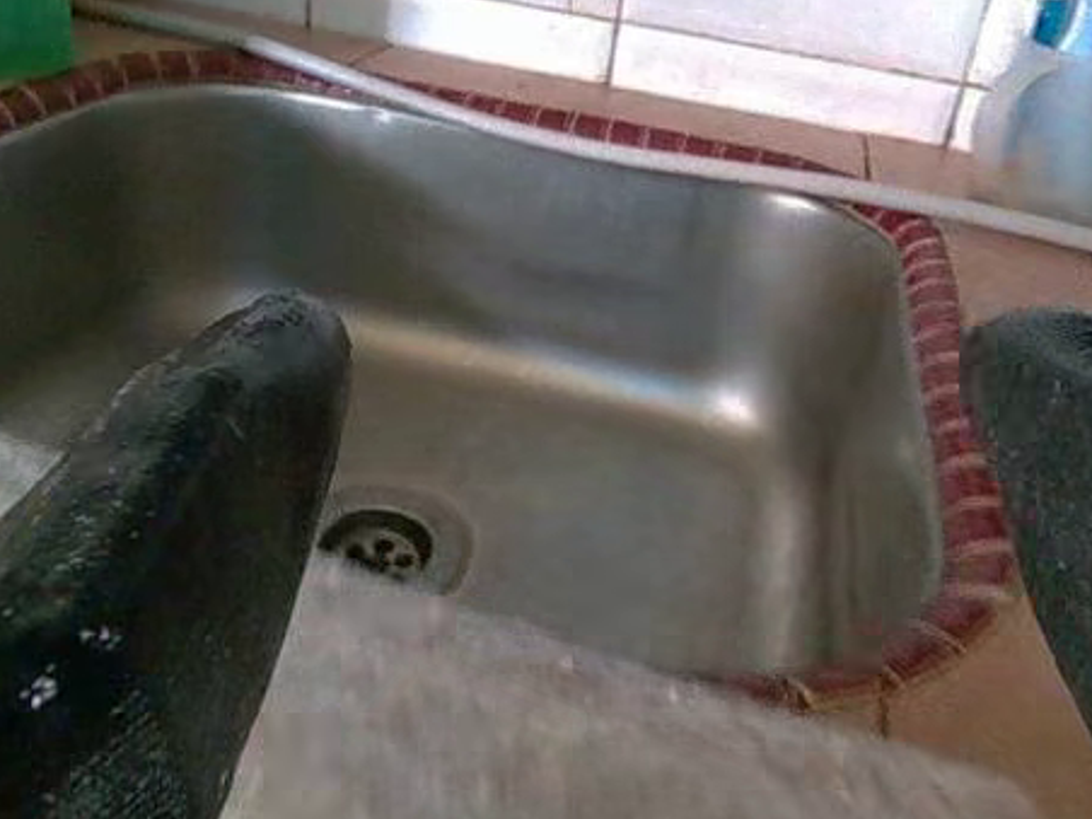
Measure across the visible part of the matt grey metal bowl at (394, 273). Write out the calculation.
Actual span ≈ 19.8 cm
Opposite edges: (346, 506), (427, 120)
Span in pixels = √((427 - 346)² + (506 - 120)²) = 394 px
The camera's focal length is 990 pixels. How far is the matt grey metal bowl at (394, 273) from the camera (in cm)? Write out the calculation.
Depth = focal length × actual span / span in pixels = 990 × 19.8 / 394 = 49.8 cm
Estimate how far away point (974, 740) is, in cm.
18.9
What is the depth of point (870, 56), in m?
0.53
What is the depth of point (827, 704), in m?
0.19
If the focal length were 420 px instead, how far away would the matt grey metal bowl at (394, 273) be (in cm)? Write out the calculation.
Depth = focal length × actual span / span in pixels = 420 × 19.8 / 394 = 21.1 cm
